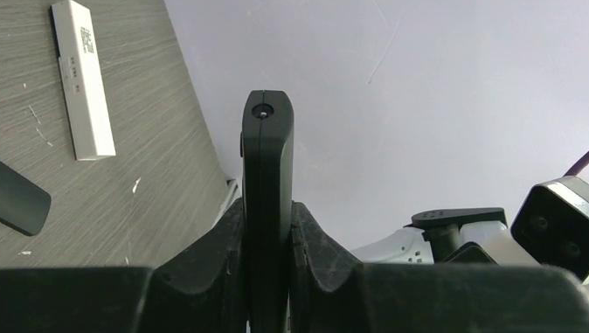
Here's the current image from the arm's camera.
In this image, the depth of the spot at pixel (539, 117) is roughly 70.8 cm.
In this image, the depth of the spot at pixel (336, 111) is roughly 71.5 cm.
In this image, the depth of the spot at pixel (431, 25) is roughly 65.3 cm.
